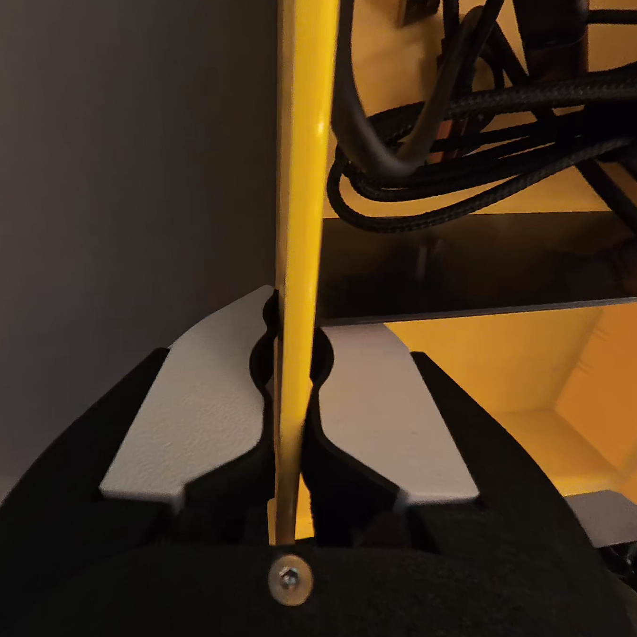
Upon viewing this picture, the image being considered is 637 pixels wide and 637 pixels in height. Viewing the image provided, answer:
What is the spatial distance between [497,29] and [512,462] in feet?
0.436

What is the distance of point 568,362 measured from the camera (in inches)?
9.01

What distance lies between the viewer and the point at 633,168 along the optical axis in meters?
0.164

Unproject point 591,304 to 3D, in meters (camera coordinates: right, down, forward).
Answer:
(0.080, -0.004, 0.119)

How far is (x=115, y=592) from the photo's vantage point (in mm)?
47

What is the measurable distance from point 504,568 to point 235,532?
102 millimetres

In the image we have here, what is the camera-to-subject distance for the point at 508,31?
137 mm

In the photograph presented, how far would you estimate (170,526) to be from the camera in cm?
6.0

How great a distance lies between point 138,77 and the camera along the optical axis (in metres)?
0.120

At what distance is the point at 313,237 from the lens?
66 millimetres

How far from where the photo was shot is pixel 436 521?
2.45 inches

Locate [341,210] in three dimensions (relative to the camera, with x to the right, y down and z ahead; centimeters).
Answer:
(0.7, -3.7, 13.1)

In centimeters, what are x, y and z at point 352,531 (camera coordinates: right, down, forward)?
(1.1, 7.6, 13.8)

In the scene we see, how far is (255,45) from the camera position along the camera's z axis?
123 mm
